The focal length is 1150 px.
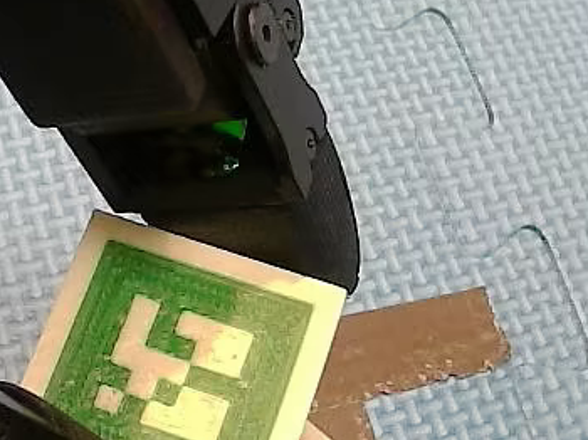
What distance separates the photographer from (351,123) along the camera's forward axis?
24.2 centimetres

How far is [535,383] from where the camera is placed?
221 mm

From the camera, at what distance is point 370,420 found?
0.21 meters

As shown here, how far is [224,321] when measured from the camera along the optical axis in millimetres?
136

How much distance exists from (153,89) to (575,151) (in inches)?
6.04

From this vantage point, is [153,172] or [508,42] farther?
[508,42]

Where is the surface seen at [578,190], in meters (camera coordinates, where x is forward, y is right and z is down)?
(0.247, 0.064, -0.007)

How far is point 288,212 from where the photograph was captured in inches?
5.70

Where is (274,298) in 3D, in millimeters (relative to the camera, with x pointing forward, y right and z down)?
(137, -2, 9)

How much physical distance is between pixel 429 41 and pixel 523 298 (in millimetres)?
65

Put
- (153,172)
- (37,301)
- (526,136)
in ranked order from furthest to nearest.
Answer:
(526,136) > (37,301) > (153,172)

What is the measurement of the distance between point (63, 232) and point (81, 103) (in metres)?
0.10

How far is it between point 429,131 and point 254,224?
10.5cm

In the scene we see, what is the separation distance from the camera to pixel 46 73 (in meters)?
0.12

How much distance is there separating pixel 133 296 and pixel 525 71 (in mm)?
150

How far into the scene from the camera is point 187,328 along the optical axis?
0.446 feet

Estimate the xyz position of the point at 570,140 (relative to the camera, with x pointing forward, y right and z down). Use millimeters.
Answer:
(253, 64, -18)

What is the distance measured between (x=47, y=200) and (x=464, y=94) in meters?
0.10

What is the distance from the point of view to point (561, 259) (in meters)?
0.24

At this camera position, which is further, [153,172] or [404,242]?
[404,242]

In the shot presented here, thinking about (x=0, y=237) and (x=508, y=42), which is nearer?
(x=0, y=237)

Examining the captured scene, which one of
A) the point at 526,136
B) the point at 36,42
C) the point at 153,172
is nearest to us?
the point at 36,42

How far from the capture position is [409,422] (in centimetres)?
21.1
